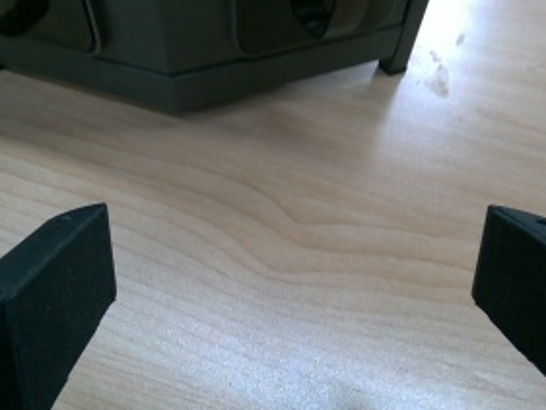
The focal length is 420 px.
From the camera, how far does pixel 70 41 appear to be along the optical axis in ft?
0.514

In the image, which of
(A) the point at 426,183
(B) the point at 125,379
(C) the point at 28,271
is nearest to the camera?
(C) the point at 28,271

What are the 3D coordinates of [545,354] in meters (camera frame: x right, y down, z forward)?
(0.050, 0.027, 0.080)

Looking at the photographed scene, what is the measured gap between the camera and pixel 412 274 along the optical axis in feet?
0.515

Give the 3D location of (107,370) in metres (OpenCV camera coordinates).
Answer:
(-0.051, 0.051, 0.128)

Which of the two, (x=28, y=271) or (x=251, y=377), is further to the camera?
(x=251, y=377)

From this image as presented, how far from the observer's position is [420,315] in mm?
148

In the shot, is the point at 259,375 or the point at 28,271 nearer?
the point at 28,271

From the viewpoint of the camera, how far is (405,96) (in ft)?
0.727

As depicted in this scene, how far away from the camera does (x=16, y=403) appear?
61 millimetres

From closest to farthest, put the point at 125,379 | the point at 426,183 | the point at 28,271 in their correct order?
the point at 28,271, the point at 125,379, the point at 426,183

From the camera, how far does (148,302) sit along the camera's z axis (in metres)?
0.144

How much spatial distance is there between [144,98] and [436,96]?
0.147m

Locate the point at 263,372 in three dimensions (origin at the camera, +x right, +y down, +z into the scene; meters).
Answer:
(-0.003, 0.052, 0.133)

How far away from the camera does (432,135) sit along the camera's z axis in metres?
0.204

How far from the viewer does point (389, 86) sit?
22.7cm

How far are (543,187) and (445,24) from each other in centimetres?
13.4

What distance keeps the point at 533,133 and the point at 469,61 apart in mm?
60

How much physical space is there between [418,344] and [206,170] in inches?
4.28

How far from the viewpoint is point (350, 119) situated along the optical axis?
0.209 m

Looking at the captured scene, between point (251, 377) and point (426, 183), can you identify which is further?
point (426, 183)

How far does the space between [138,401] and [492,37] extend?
10.69 inches

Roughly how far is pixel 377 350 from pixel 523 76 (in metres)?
0.185
